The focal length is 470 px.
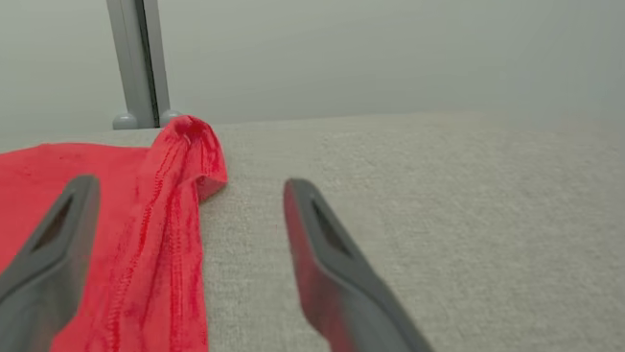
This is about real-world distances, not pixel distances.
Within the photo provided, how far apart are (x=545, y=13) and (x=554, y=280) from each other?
1.670 feet

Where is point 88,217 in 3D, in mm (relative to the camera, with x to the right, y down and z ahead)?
(-44, 8, 87)

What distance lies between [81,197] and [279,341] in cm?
12.8

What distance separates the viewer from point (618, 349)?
0.213 meters

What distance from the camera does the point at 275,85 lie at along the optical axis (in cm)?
64.9

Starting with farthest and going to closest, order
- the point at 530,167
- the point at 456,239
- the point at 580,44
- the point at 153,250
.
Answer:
1. the point at 580,44
2. the point at 530,167
3. the point at 456,239
4. the point at 153,250

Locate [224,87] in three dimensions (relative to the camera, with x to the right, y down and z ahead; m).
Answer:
(-0.120, -0.123, 0.640)

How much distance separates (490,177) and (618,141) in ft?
0.386

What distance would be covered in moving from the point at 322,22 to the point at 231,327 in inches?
19.36

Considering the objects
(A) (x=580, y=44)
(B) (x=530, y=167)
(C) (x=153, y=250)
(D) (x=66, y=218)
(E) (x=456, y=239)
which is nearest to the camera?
(D) (x=66, y=218)

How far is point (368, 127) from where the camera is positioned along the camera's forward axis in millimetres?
380

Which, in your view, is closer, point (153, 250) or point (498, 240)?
point (153, 250)

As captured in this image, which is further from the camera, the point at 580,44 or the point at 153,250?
the point at 580,44

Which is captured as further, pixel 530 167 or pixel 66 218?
pixel 530 167

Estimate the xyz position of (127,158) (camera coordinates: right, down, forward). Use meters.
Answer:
(-0.121, -0.012, 0.295)

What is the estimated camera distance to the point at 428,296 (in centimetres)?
22.6

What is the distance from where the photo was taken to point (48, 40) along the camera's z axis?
0.560m

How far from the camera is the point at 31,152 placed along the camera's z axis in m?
0.267

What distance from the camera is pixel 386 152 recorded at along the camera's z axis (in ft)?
1.110

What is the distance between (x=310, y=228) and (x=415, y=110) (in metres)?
0.629

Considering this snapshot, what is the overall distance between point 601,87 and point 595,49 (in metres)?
0.058

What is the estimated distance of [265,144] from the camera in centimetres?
34.4

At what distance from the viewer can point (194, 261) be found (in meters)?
0.220
